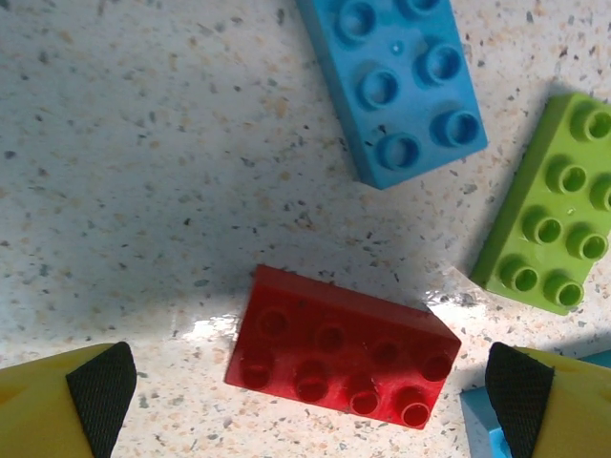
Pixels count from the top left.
Question: If you traced a finger across the picture starting from its right side, would it hit the blue brick located at x=401, y=80 after the green brick located at x=558, y=204?
Answer: yes

Question: With x counting up from the image's left edge, would assigning the red lego located at x=339, y=348's x to the green brick located at x=558, y=204 by mistake give an x that is too small or too large?
Answer: too small

Question: Scanning sideways across the image, starting from which edge, right or left, would the blue brick located at x=401, y=80 turn up sooner?
Answer: right

